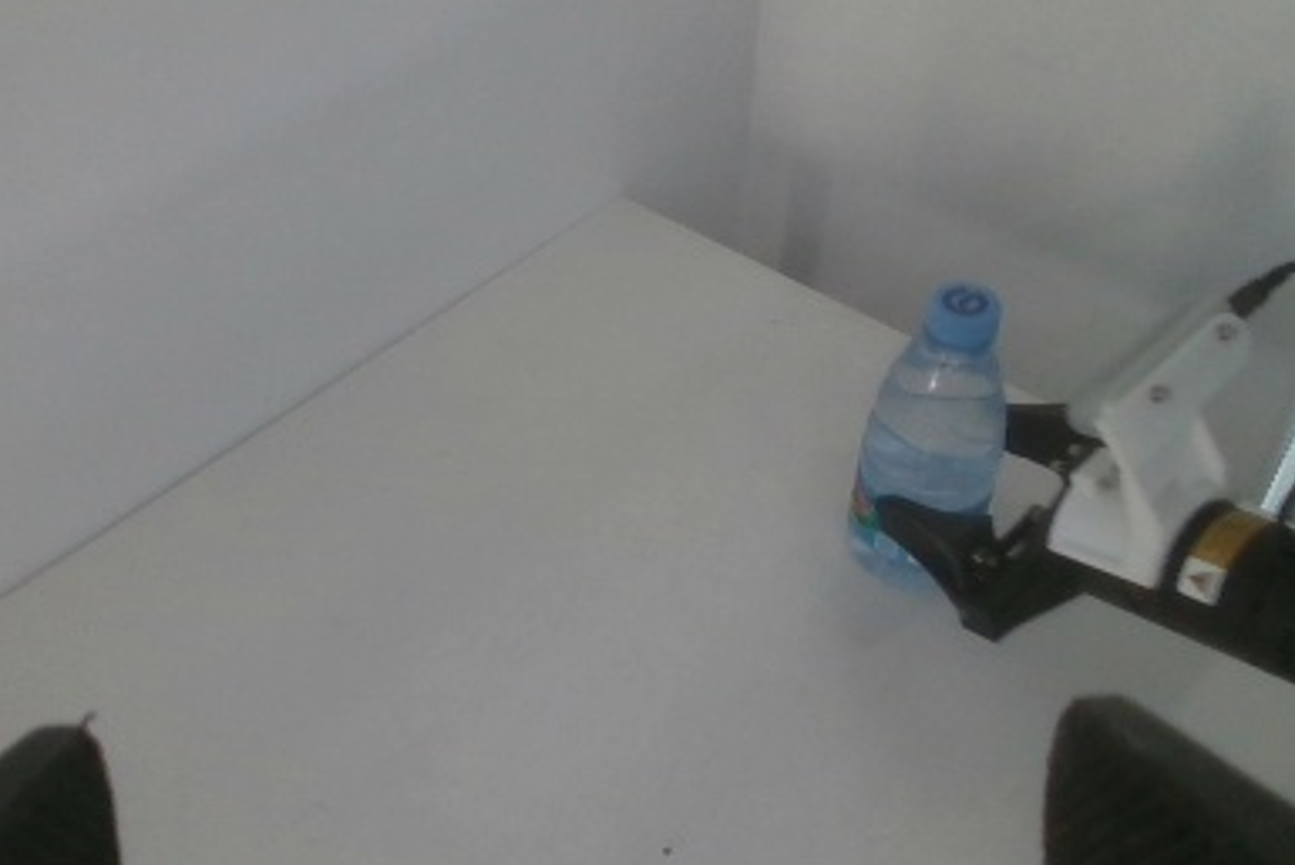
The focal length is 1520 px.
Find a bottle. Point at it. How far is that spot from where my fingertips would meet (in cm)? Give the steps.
Where the fingertips would meet: at (578, 832), depth ≈ 11.9 cm
Bottle: at (936, 432), depth ≈ 66.2 cm
Forward = object depth - fingertip depth = 66.2 - 11.9 = 54.3 cm
Right of the fingertips ≈ 17.4 cm
Down from the fingertips ≈ -3.2 cm
Distance = √(forward² + right² + down²) = √(54.3² + 17.4² + (-3.2)²) = 57.1 cm
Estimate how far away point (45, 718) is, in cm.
73.8
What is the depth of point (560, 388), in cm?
89.1
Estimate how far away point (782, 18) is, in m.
1.003
